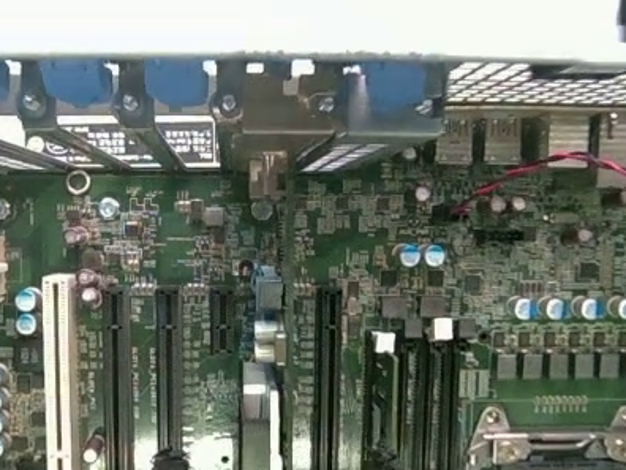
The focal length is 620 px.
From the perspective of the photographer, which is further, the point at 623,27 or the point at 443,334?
the point at 443,334

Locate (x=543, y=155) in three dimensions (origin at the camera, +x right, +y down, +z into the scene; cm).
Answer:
(8.0, -2.7, 23.1)

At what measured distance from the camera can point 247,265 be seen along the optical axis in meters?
0.237

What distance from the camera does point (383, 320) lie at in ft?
0.808

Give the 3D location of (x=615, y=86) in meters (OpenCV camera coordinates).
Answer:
(0.085, -0.042, 0.189)

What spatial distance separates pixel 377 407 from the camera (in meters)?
0.236

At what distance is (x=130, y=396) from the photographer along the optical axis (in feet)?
0.763

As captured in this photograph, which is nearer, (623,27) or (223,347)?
(623,27)

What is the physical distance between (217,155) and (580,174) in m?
0.144

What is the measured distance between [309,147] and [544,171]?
12.5cm

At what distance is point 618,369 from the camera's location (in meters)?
0.258

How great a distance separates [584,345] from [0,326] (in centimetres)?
23.0

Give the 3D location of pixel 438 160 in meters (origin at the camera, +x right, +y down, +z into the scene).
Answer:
(0.045, -0.026, 0.233)

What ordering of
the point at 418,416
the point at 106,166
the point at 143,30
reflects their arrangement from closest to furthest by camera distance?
the point at 143,30, the point at 106,166, the point at 418,416

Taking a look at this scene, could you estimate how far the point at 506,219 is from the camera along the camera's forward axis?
0.251 m

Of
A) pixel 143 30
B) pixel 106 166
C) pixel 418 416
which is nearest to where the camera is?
pixel 143 30

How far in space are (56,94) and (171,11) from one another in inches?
1.57

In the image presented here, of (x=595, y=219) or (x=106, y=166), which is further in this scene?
(x=595, y=219)

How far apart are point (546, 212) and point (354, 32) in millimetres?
184

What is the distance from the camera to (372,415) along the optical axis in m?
0.244

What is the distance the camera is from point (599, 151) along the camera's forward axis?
0.742 ft

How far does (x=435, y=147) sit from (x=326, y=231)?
0.050m

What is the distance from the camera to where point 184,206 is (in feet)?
0.771
